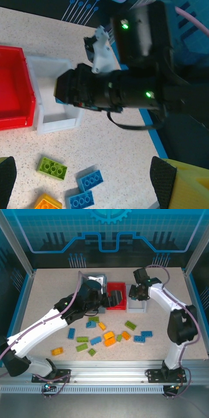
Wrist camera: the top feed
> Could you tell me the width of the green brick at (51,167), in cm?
The true width of the green brick at (51,167) is 3.4 centimetres.
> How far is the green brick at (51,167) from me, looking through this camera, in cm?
The green brick at (51,167) appears at a camera distance of 38.8 centimetres.
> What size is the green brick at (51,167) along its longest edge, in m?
At full length, the green brick at (51,167) measures close to 0.067 metres.
